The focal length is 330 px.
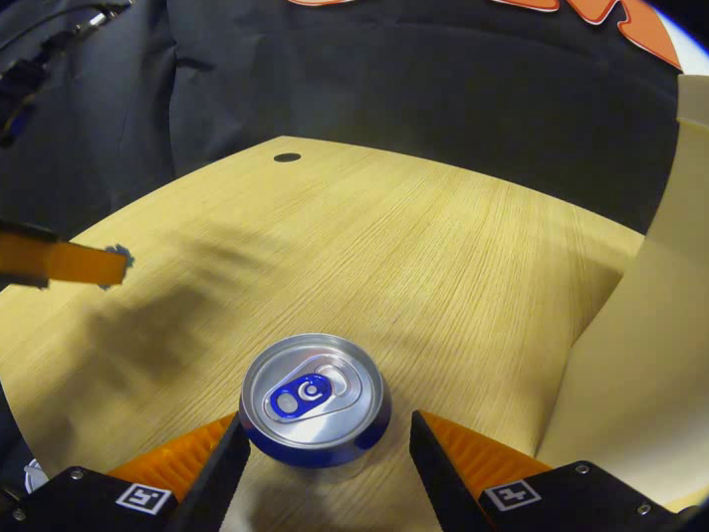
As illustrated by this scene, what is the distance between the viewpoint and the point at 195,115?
0.640 meters

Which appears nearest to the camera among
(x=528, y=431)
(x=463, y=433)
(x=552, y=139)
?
(x=463, y=433)

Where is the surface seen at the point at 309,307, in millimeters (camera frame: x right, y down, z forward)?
(-41, 43, 285)

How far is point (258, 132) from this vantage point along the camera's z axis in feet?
2.215

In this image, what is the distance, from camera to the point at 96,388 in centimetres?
19.3

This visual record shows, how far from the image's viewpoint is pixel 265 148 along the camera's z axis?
638 mm

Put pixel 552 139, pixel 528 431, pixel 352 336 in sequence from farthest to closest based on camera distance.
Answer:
pixel 552 139, pixel 352 336, pixel 528 431

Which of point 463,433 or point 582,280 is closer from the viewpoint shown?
point 463,433

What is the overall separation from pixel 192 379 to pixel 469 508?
0.225 m

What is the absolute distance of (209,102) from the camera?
2.034ft

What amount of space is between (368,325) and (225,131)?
0.677m

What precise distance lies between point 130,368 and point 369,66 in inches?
25.55

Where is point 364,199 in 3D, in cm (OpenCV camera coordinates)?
(1.6, -10.7, 44.5)

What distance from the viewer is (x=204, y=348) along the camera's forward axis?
243mm

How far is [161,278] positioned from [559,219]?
0.564 metres

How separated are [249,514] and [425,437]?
0.133m

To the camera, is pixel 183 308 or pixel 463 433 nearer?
pixel 463 433

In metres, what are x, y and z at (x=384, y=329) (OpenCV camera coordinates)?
(0.026, 0.061, 0.265)

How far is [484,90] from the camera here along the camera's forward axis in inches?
16.49

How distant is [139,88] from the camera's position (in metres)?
0.508

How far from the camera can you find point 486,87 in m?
0.413

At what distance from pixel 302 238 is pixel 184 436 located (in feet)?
0.955
